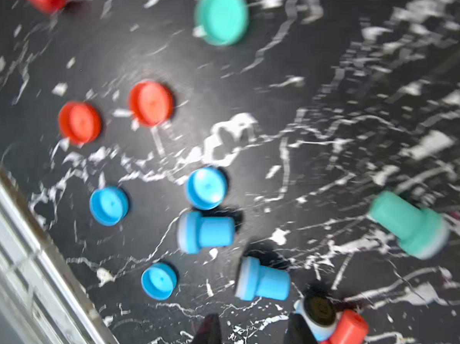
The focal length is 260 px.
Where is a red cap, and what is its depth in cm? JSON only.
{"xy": [80, 124], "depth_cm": 18.2}
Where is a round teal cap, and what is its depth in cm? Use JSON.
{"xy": [222, 18], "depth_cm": 14.7}
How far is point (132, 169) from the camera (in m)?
0.187
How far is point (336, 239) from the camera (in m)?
0.171
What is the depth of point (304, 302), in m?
0.170
